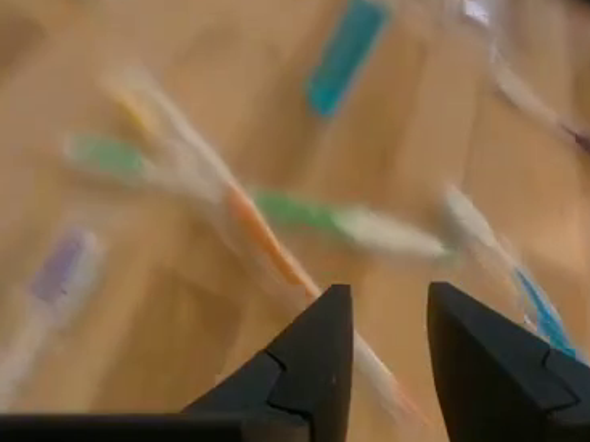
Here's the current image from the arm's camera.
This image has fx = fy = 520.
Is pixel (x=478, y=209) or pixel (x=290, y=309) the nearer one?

Pixel (x=290, y=309)

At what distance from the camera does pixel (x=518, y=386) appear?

2.4 inches

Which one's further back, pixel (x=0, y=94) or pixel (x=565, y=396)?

Pixel (x=0, y=94)

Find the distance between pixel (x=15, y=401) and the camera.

6.6 inches

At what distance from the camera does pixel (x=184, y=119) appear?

9.9 inches

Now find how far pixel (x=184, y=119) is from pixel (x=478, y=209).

6.7 inches

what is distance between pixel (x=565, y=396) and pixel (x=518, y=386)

0.2 inches

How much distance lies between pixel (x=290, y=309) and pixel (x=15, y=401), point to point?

3.9 inches

